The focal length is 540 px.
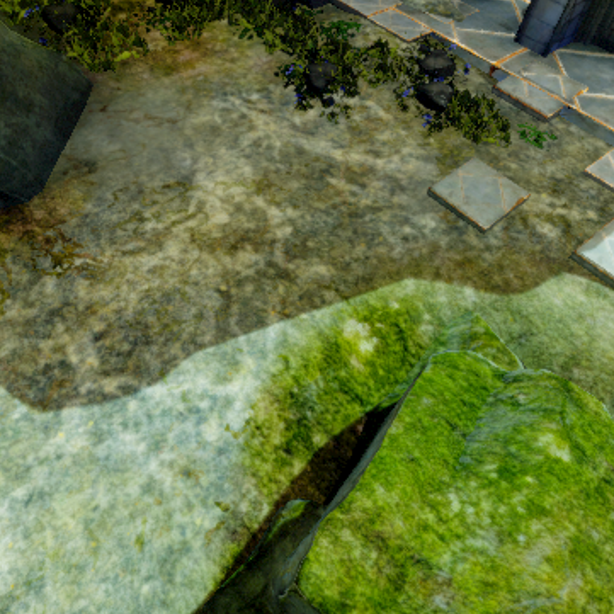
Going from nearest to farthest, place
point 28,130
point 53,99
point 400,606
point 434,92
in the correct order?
point 400,606 → point 28,130 → point 53,99 → point 434,92

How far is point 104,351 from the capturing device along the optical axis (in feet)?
19.8

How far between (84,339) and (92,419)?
986 millimetres

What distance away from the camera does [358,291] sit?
6.83 metres

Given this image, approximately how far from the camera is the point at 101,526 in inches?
198

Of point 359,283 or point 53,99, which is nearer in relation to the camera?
point 359,283

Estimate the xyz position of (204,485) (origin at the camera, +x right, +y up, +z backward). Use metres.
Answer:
(-0.98, -1.68, -5.35)

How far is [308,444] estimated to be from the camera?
19.0 feet

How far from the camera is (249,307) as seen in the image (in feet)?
21.4

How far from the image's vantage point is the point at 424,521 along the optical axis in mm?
4314

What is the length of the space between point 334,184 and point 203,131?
231 centimetres

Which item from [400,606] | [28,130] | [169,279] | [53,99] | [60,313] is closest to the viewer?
[400,606]

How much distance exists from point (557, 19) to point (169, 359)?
8.79 metres

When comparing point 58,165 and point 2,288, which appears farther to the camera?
point 58,165

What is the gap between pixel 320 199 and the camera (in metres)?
7.69

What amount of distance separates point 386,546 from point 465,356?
219 centimetres

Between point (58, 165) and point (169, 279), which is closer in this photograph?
point (169, 279)

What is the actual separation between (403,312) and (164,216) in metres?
3.43

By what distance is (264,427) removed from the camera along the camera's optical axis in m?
5.74

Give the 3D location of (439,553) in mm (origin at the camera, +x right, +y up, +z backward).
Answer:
(964, -1777, -4142)

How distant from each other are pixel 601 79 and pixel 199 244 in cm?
771

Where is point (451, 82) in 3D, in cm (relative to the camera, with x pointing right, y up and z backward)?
(249, 390, -915)

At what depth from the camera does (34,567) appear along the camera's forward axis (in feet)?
15.8
